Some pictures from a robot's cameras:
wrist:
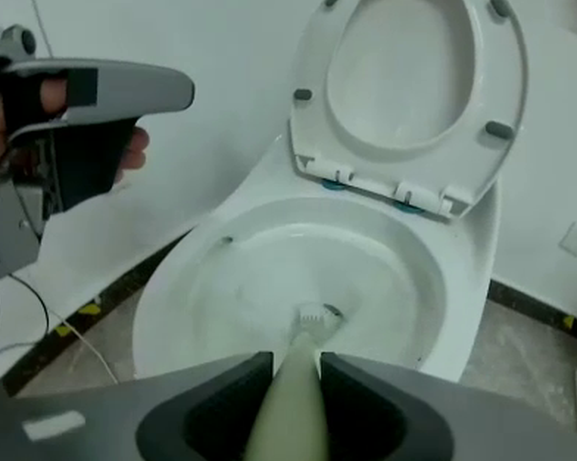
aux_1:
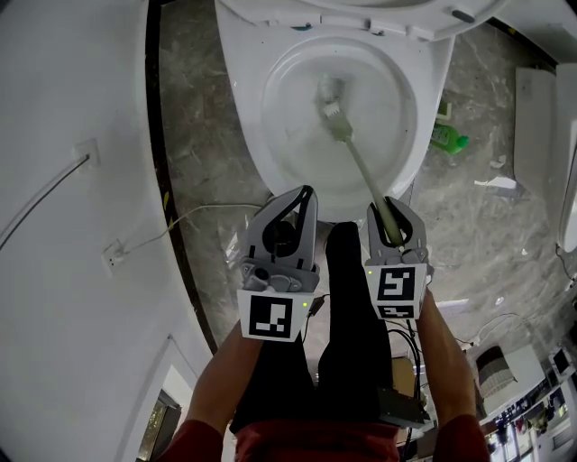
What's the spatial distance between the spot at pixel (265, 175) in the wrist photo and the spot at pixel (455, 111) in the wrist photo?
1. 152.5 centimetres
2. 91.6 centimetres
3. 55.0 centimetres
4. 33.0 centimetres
4.

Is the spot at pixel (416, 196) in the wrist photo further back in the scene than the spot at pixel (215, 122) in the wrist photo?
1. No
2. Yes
1.

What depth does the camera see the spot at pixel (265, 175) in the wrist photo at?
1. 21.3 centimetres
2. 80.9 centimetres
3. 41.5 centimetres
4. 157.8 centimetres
3.

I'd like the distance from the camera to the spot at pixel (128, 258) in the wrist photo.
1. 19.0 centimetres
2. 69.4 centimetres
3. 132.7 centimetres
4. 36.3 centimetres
2.

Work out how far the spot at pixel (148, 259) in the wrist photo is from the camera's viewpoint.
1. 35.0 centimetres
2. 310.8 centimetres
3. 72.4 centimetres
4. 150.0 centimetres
3.

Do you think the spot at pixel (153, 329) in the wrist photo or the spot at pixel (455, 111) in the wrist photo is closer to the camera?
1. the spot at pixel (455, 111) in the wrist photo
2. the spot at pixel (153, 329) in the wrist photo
2.

